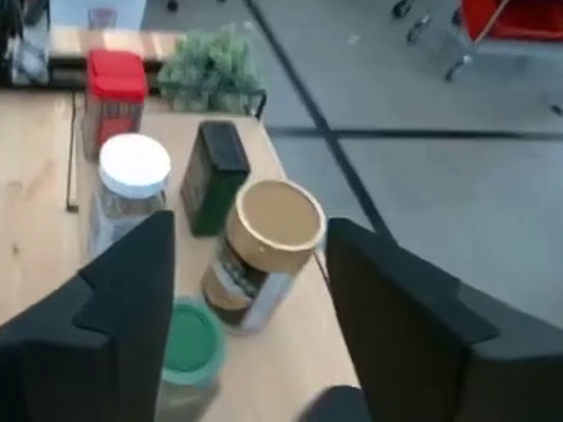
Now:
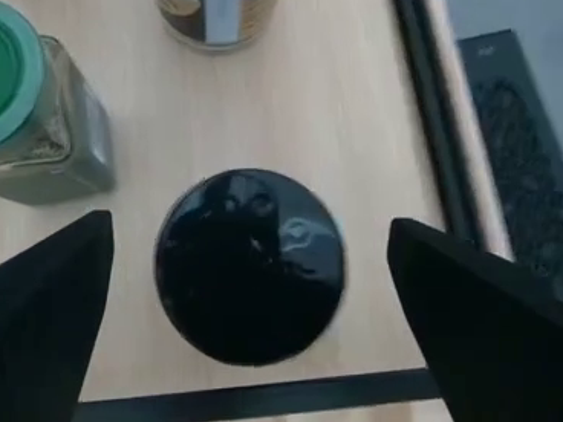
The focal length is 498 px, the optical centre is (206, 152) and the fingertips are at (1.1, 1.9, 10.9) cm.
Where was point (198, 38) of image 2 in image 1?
[233, 324]
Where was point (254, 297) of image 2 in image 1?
out of view
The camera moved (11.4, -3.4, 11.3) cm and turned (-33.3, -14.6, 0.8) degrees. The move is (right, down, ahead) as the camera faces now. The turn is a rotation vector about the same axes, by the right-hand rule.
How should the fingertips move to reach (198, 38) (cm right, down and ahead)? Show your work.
Same point in image 1: (233, 324)
Lens distortion: small
With the camera's turn undone = (233, 324) rotated by (33.3, 14.6, -0.8) degrees = (367, 24)
Parallax in x = 367 - 198 = 169 px
Pixels from centre = 367 - 206 = 161 px
Depth = (focal length × move right - pixels from centre × move ahead) / parallax = (498 × 11.4 - 161 × 11.3) / 169 = (5677.2 - 1819.3) / 169 = 3857.9 / 169 = 22.8 cm
Right of the camera = (x - centre x) × depth / focal length = (198 - 206) × 22.8 / 498 = -0.4 cm
Down from the camera = (y - centre y) × depth / focal length = (38 - 152) × 22.8 / 498 = -5.2 cm
Offset = (right, down, depth) - fingertips = (-0.4, -5.2, 22.8) - (1.1, 1.9, 10.9) = (-1.5, -7.1, 11.9) cm
Between the fingers? no
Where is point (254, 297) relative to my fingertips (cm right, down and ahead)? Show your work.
Same point in image 1: out of view, so can't triangulate
Depth ≈ 10.6 cm
Right of the camera = (x - centre x) × depth / focal length = (254 - 206) × 10.6 / 498 = 1.0 cm
Down from the camera = (y - centre y) × depth / focal length = (297 - 152) × 10.6 / 498 = 3.1 cm
Offset = (right, down, depth) - fingertips = (1.0, 3.1, 10.6) - (1.1, 1.9, 10.9) = (-0.1, 1.2, -0.3) cm
Between the fingers? maybe
